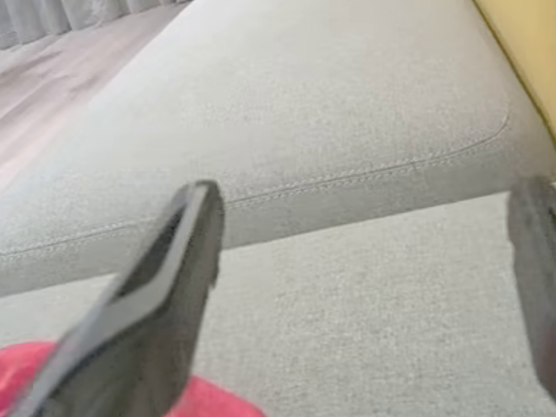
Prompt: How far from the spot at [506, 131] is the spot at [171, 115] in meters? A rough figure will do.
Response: They're about 0.34 m apart.

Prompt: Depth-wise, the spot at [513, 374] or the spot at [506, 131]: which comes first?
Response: The spot at [513, 374] is the nearer one.

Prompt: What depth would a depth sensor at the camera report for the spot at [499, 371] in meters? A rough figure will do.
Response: Roughly 0.27 m.

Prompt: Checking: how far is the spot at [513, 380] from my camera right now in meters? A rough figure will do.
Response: It's roughly 0.26 m from the lens.

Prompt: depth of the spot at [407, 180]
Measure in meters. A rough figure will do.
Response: That's 0.57 m.

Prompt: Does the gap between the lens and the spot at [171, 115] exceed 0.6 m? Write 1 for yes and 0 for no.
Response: 1

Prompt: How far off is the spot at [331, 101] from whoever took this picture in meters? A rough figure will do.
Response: The camera is 0.66 m from the spot at [331, 101].

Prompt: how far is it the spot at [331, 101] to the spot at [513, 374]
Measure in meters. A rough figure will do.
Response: They're about 0.43 m apart.

